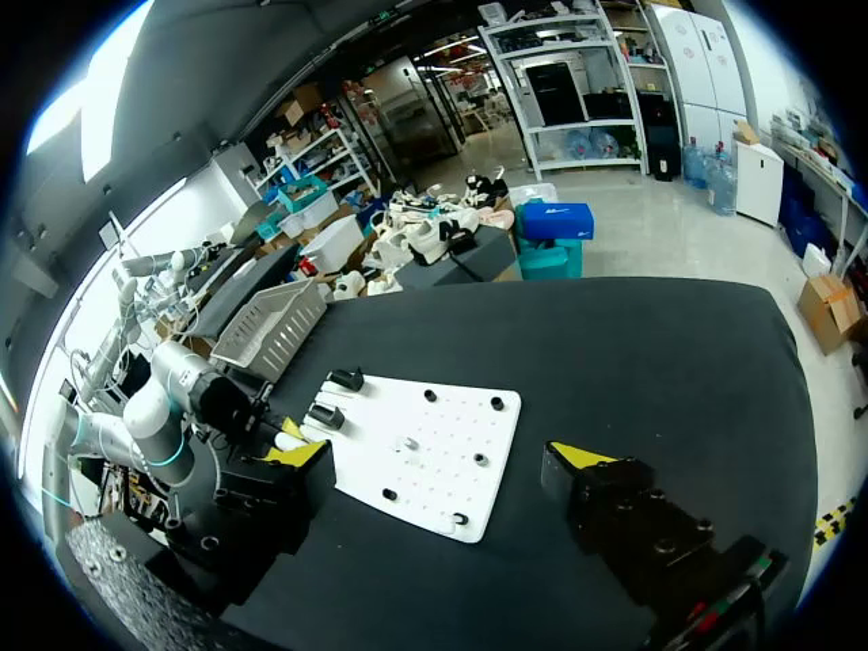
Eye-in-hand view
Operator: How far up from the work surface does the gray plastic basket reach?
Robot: roughly 81mm
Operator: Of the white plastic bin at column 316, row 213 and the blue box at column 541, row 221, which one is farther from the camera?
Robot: the white plastic bin
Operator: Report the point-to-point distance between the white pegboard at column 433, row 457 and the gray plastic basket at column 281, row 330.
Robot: roughly 412mm
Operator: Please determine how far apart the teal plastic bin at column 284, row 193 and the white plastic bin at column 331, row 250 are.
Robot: roughly 1166mm
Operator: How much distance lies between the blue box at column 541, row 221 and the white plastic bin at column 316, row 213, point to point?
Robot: roughly 2144mm
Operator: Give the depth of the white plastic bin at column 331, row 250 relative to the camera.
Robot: roughly 1678mm
